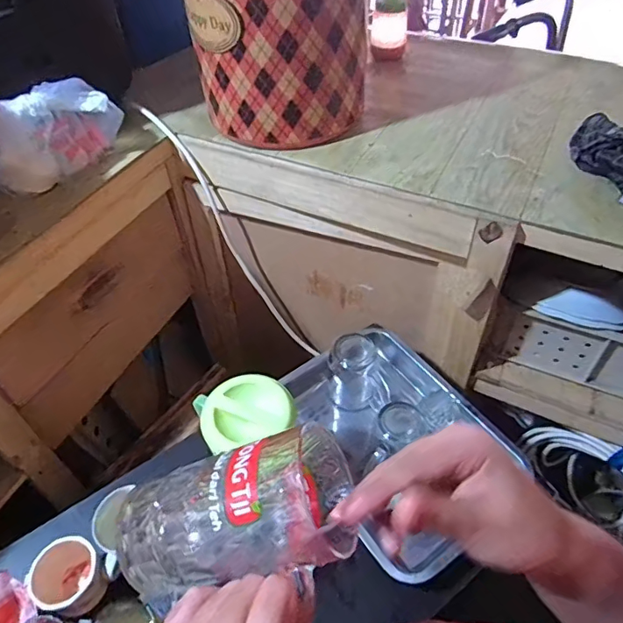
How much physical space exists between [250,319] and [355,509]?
2.939 ft

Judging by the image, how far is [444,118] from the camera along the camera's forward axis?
851 mm

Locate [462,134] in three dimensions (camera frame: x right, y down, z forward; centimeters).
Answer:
(24.4, -28.7, 80.5)

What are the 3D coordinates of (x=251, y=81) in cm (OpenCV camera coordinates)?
(-8.6, -33.4, 71.5)

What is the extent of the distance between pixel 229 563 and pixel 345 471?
8.6 centimetres

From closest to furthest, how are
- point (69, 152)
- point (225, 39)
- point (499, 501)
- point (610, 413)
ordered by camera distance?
point (499, 501)
point (225, 39)
point (69, 152)
point (610, 413)

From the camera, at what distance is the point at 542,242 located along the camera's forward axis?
67.5cm

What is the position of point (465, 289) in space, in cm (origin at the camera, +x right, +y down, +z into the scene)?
(23.1, -3.4, 75.6)

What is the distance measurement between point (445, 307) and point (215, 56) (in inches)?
20.90

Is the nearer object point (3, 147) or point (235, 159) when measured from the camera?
point (3, 147)

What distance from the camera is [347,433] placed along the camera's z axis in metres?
0.819

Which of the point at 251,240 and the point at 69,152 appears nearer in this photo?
the point at 69,152

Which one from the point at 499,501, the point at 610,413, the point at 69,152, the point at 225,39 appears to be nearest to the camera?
the point at 499,501

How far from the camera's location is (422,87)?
962 mm

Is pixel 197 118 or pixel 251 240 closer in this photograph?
pixel 197 118

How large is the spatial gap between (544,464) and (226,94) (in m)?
0.969

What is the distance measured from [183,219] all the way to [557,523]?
0.835 meters

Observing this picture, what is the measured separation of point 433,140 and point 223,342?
676 millimetres

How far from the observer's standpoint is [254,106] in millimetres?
743

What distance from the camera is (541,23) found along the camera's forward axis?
1086mm

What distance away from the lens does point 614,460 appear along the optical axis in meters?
0.894

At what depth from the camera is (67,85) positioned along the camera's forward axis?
0.717m

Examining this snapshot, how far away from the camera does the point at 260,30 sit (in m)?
0.658
